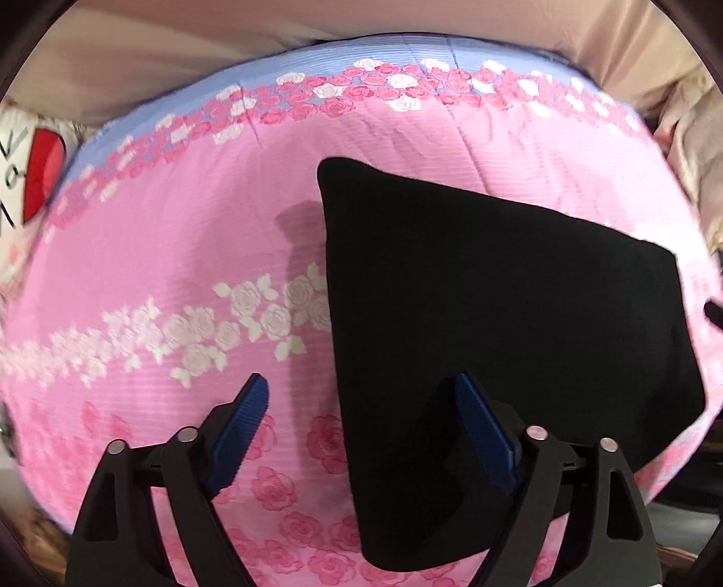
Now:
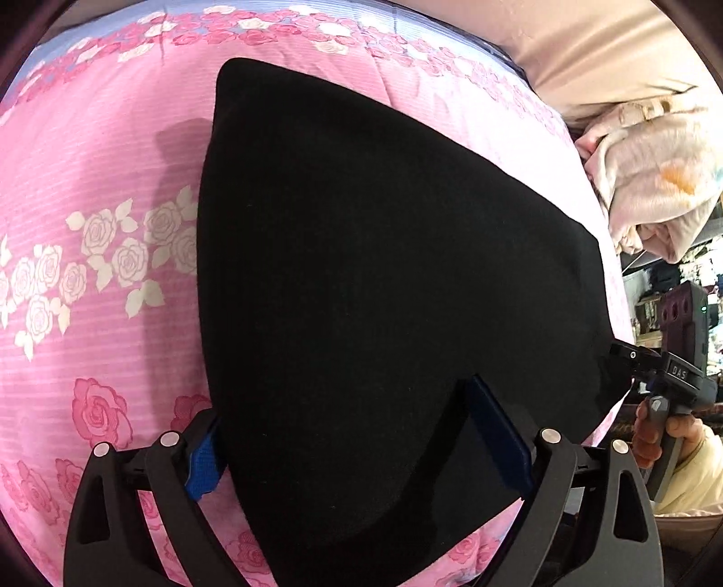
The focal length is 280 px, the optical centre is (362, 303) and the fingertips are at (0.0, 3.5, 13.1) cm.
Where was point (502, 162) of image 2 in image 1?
[581, 190]
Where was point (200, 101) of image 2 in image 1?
[307, 183]
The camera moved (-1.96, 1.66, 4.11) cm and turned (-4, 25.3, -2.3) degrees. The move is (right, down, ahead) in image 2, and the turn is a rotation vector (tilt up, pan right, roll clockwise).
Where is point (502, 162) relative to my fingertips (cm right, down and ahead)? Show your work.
In image 1: (581, 190)
Lens distortion: too large to triangulate
Depth by eye ~ 23.6 cm
Right of the camera ~ 14.4 cm
Down from the camera ~ -14.6 cm
Offset = (right, down, depth) - fingertips = (14.4, -14.6, 23.6) - (0.0, 3.5, 13.1) = (14.4, -18.1, 10.5) cm
If I closed now, would that point be between the fingertips? no
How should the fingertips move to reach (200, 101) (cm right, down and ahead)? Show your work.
In image 1: (307, 183)
Lens distortion: too large to triangulate
Depth by eye ~ 12.2 cm
Right of the camera ~ -10.5 cm
Down from the camera ~ -13.1 cm
Offset = (right, down, depth) - fingertips = (-10.5, -13.1, 12.2) - (0.0, 3.5, 13.1) = (-10.5, -16.6, -0.9) cm
If I closed now, would that point be between the fingertips? no
